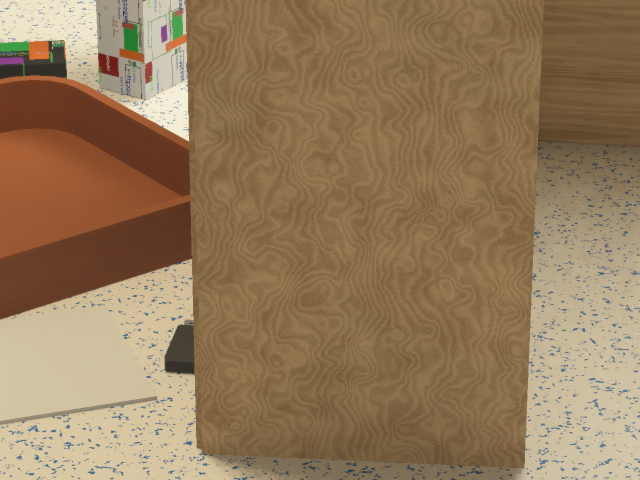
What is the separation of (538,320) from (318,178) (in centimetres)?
23.9

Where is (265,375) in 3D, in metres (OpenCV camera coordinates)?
(-0.026, 0.064, 1.169)

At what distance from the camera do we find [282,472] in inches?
46.24

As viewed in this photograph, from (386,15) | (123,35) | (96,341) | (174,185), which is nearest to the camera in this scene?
(386,15)

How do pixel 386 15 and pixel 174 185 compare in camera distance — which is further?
pixel 174 185

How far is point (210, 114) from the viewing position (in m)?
1.114

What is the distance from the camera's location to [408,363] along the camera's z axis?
115.9 centimetres

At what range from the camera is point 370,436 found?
3.864ft

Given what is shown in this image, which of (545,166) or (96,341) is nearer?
(96,341)

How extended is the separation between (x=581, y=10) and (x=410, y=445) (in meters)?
0.413

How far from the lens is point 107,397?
48.69 inches

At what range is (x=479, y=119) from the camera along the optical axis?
110.3cm

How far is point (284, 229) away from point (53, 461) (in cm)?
16.5

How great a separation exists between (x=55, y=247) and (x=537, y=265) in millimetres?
271

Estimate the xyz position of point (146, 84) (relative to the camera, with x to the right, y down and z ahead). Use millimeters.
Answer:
(-113, -101, 1599)

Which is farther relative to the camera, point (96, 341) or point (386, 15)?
point (96, 341)

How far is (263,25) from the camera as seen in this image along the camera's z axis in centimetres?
109.3

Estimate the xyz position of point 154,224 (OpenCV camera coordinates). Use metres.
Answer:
(-0.092, -0.009, 1.362)

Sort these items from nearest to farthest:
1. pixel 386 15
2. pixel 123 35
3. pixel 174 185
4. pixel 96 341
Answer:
pixel 386 15 → pixel 96 341 → pixel 174 185 → pixel 123 35

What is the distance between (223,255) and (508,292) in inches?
5.25

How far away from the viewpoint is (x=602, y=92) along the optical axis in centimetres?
151.6

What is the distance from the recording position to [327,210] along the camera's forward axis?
1129 millimetres

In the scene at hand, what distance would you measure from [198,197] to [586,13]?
1.444ft
